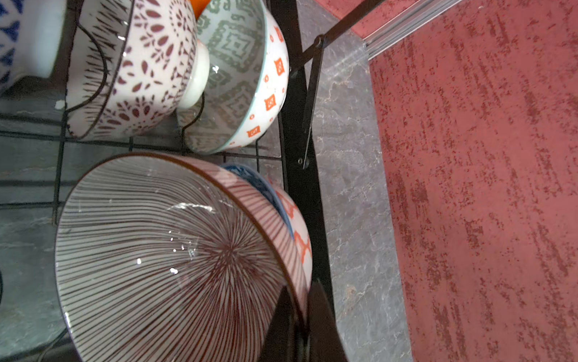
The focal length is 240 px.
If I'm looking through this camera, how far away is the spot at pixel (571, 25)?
Approximately 32.0 centimeters
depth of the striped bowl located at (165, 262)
Approximately 13.8 centimeters
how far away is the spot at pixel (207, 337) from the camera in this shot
Approximately 13.4 centimeters
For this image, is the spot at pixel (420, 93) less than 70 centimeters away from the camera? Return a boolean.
True
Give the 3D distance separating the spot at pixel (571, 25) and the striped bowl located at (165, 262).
Approximately 56.5 centimeters
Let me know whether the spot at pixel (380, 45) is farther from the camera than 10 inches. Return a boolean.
True
